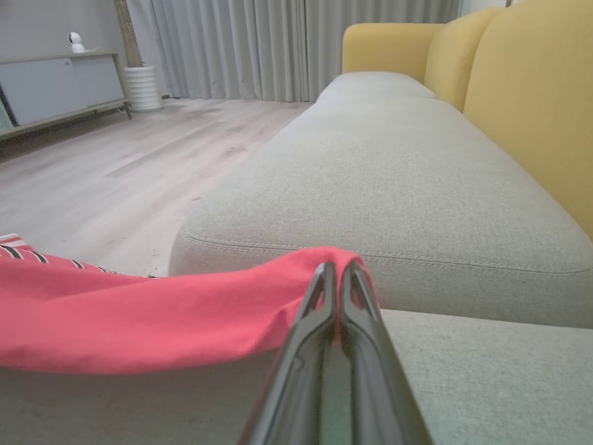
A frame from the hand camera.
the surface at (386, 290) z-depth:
320mm
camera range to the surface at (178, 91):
3696mm
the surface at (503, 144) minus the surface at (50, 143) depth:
-1463mm
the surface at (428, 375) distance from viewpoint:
157mm
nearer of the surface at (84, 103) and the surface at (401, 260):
The surface at (401, 260)
